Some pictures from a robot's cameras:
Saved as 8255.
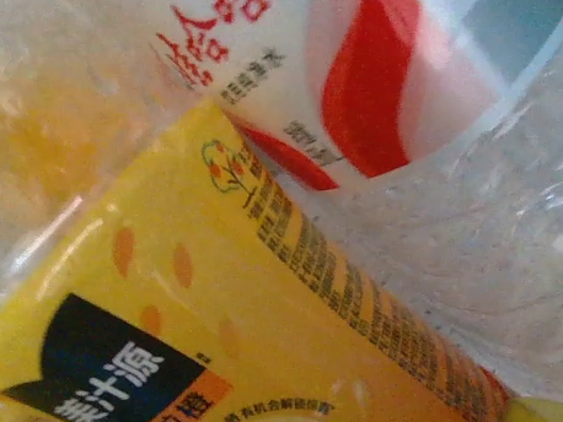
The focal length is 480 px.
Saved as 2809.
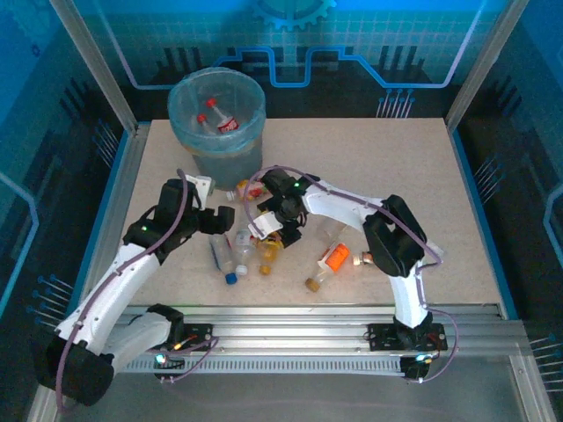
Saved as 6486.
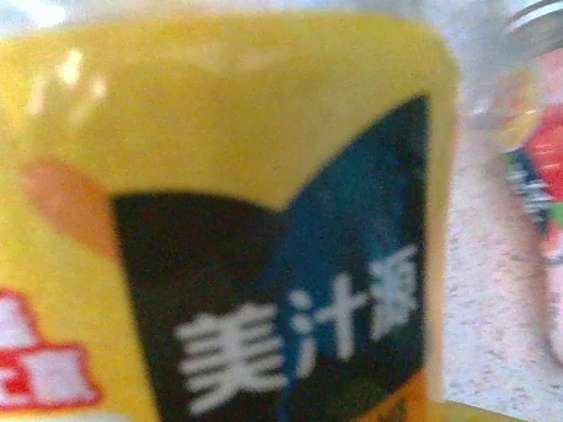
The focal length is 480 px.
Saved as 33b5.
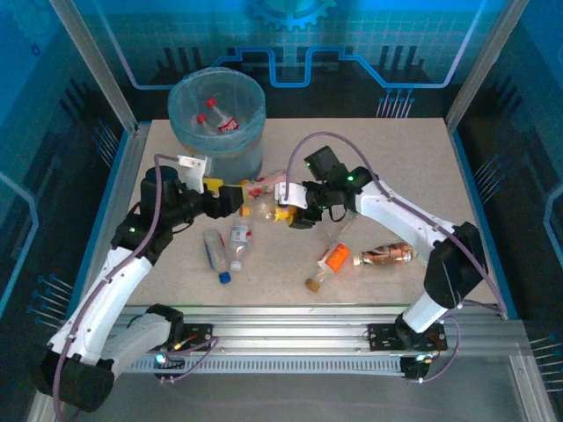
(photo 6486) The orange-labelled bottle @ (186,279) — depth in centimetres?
I'd estimate 4.1 cm.
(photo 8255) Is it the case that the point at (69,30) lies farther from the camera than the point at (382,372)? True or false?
true
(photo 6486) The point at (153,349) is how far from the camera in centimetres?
Its depth is about 4.1 cm.
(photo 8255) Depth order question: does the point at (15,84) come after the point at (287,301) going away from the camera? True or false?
true
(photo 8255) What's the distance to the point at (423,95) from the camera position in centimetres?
The point at (423,95) sits about 7.2 cm away.
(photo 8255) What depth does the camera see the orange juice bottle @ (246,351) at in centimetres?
Its depth is about 6.8 cm.
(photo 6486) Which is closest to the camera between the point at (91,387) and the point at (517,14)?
It's the point at (91,387).
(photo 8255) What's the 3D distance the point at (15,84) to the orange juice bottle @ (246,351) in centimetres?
It's about 8.1 cm.
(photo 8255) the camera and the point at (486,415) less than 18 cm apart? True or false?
true
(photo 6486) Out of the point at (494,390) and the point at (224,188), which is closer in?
I'd say the point at (224,188).
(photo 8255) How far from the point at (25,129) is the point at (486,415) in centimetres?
Straight line: 11.4 cm.
